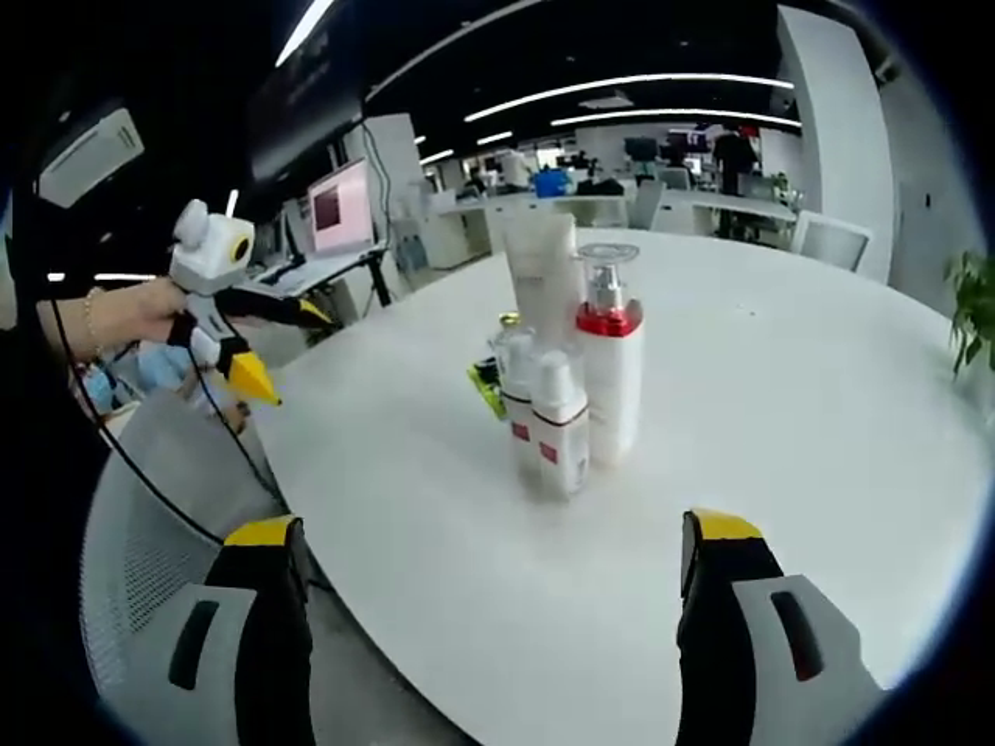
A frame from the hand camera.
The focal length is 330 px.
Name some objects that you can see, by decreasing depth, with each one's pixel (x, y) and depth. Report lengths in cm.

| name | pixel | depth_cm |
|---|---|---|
| computer monitor | [641, 148] | 364.1 |
| white office chair | [673, 177] | 304.6 |
| white office chair | [650, 193] | 174.8 |
| computer monitor | [341, 216] | 75.7 |
| green packet | [484, 375] | 40.1 |
| white squeeze tube | [546, 269] | 21.4 |
| small white bottle | [515, 345] | 20.1 |
| white bottle with red collar | [610, 322] | 18.6 |
| small white bottle | [558, 403] | 18.5 |

